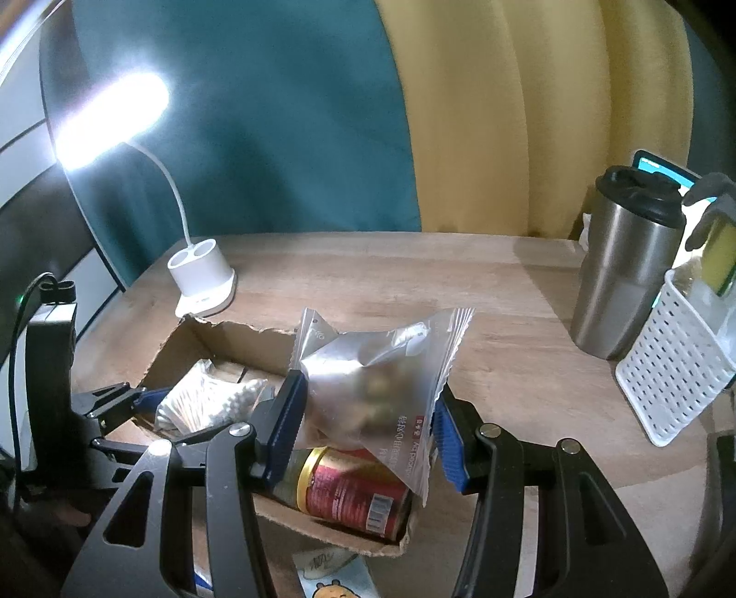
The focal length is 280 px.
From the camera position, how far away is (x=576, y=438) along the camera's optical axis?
15.7cm

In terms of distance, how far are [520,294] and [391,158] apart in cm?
23.9

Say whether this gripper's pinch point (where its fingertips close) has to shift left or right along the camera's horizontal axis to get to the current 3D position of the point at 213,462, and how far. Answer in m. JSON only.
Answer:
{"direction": "left", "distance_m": 0.040}

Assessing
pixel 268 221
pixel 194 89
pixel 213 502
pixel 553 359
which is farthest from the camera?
pixel 268 221

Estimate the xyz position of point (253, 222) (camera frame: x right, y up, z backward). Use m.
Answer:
(-0.215, 0.154, -0.506)

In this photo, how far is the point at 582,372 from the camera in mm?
196

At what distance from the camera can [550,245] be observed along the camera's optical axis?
34.1cm

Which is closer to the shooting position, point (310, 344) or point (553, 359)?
point (310, 344)

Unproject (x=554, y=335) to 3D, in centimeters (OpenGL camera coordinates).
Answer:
(18.9, -3.3, -23.5)

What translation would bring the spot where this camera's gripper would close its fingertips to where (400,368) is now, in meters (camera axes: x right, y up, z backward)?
(0.012, 0.012, 0.025)

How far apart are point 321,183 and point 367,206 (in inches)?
3.10

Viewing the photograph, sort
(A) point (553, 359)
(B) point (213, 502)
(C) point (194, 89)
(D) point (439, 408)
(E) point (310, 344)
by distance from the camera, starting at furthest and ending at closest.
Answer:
(C) point (194, 89), (A) point (553, 359), (E) point (310, 344), (D) point (439, 408), (B) point (213, 502)

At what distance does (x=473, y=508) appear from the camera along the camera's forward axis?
146 mm

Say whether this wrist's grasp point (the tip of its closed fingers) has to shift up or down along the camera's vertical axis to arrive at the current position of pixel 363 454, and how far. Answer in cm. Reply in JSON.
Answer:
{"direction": "down", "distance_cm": 5.1}

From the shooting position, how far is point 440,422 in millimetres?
91

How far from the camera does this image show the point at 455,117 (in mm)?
268

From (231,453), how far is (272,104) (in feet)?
1.361

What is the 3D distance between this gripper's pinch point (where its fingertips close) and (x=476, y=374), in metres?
0.141

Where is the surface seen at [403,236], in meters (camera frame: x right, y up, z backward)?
(0.060, 0.100, -0.422)

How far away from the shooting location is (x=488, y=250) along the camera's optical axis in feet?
1.175

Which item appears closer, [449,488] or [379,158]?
[449,488]

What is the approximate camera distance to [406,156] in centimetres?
33.8

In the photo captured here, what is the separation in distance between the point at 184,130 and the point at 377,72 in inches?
14.16

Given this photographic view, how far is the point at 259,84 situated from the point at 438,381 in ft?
1.380

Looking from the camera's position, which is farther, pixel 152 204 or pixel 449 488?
pixel 152 204

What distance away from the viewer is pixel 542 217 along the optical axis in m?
0.337

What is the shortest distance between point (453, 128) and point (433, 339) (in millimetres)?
294
